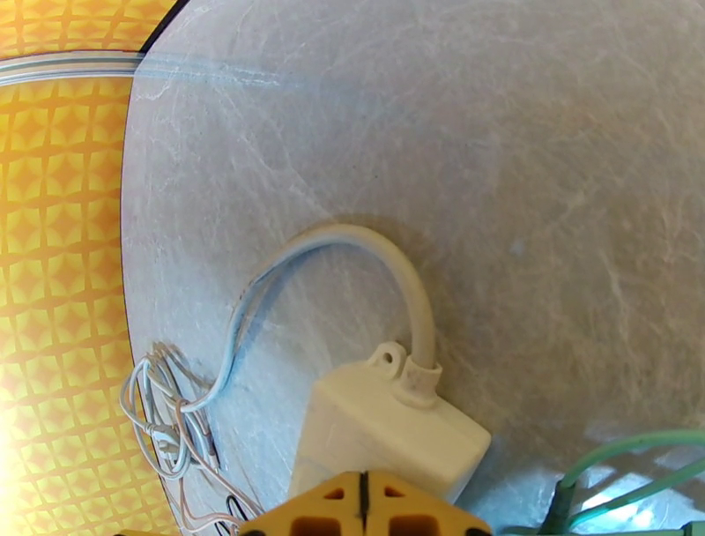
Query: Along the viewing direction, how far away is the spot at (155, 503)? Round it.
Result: The spot at (155, 503) sits about 0.55 m away.
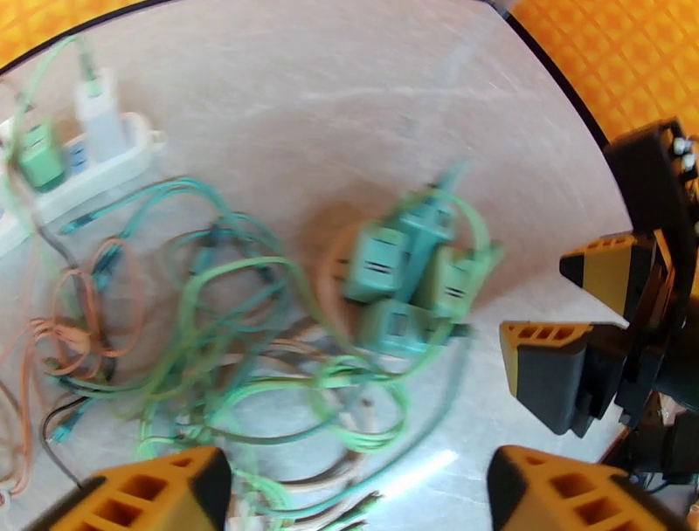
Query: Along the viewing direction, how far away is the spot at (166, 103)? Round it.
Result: The spot at (166, 103) sits about 0.26 m away.
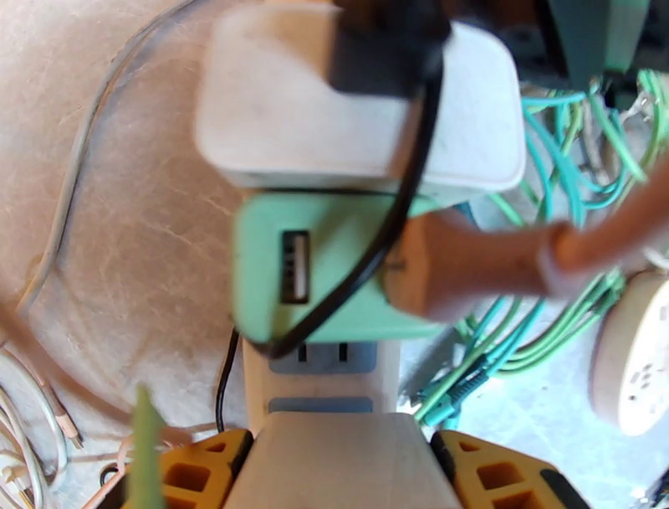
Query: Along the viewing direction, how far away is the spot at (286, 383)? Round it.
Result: The spot at (286, 383) sits about 0.09 m away.
